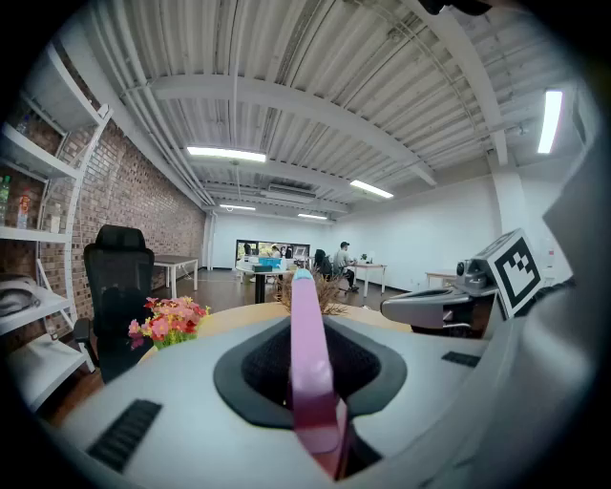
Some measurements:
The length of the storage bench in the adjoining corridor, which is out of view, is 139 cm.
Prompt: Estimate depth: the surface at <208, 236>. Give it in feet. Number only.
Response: 17.8

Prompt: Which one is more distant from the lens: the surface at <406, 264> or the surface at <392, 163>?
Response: surface at <406, 264>

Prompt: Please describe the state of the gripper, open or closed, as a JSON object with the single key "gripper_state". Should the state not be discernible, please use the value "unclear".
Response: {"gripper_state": "unclear"}

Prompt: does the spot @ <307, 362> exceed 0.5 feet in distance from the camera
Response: No.

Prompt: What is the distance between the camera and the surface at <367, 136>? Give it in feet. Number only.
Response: 6.7

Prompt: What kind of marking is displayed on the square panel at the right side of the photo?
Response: A black-and-white fiducial-style pattern

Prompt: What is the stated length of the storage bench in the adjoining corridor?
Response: 139 cm

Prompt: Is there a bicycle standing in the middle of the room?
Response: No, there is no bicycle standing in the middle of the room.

